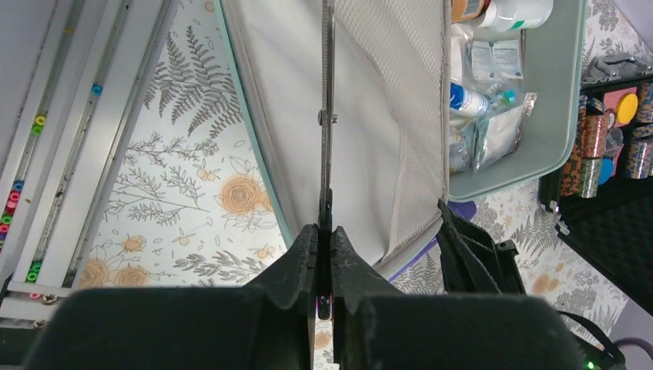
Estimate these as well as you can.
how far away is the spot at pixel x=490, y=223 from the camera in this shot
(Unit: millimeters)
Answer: 540 mm
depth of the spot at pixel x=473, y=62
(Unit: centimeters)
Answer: 42.3 cm
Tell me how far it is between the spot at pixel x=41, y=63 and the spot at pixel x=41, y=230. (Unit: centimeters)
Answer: 15.8 cm
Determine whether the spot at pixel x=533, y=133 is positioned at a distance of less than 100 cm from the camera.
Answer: yes
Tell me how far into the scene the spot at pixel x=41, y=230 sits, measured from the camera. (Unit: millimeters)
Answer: 320 mm
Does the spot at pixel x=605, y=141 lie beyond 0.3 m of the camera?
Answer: yes
